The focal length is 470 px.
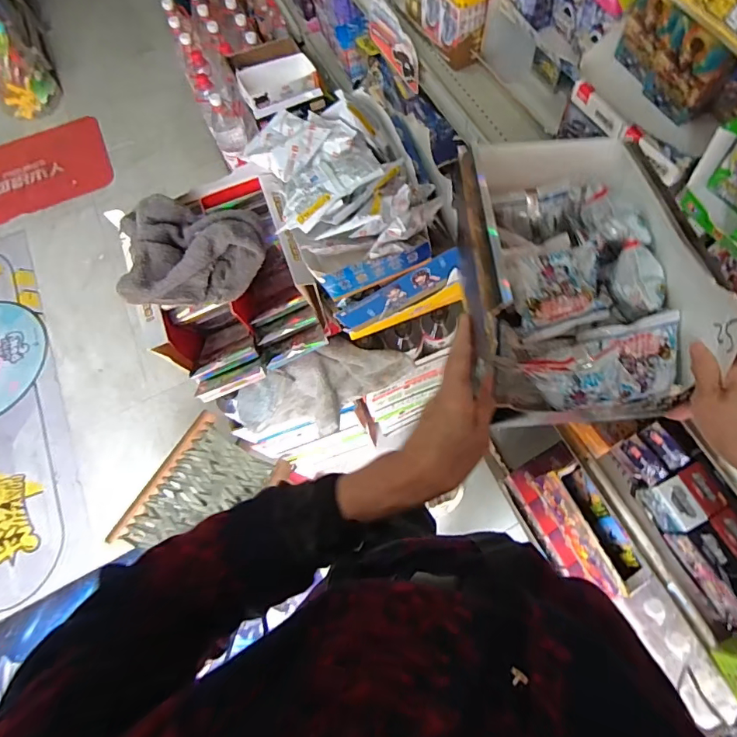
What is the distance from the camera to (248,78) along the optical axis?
104.9cm

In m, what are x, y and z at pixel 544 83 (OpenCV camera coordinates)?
(0.309, -0.500, 0.752)

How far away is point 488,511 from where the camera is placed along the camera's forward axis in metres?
1.26

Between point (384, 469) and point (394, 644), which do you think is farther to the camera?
point (384, 469)

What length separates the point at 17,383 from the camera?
1618mm

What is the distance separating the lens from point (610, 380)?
0.34m

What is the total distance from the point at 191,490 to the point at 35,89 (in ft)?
6.26

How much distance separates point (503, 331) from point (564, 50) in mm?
546

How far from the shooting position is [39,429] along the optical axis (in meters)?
1.55

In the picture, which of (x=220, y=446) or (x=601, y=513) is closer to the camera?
(x=601, y=513)

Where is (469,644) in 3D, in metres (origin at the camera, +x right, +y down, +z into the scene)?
(0.054, 0.141, 0.253)

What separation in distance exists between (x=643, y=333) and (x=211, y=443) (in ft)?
3.24

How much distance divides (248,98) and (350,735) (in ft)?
3.87

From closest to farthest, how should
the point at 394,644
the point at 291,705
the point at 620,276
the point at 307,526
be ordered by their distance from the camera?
the point at 291,705
the point at 394,644
the point at 307,526
the point at 620,276

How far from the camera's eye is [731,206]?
0.51 m

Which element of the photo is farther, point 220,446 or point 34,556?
point 34,556

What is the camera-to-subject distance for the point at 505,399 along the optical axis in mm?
415

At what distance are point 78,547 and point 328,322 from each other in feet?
3.62

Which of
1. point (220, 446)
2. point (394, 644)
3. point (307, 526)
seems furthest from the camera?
point (220, 446)

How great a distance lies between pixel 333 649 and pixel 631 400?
273mm

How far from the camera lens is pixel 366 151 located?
61.0 centimetres

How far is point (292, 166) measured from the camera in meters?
0.60

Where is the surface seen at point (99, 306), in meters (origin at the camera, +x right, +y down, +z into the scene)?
(-0.897, -0.224, 1.716)
